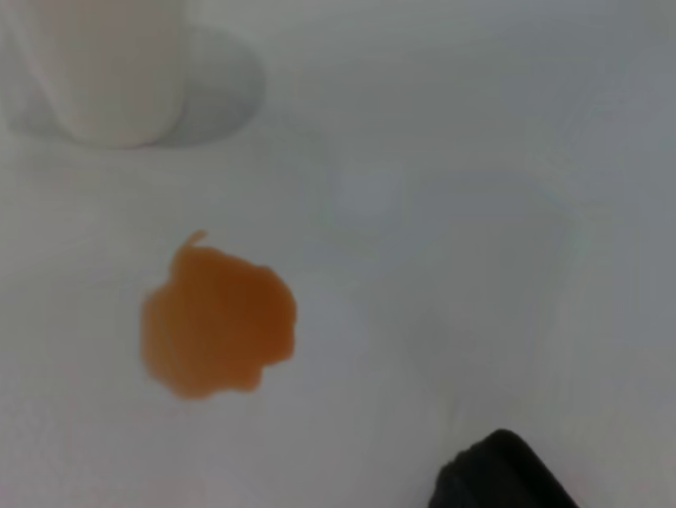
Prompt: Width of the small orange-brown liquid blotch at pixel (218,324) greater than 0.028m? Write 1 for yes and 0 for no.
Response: 1

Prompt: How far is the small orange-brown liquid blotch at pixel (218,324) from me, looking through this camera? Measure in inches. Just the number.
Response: 9.8

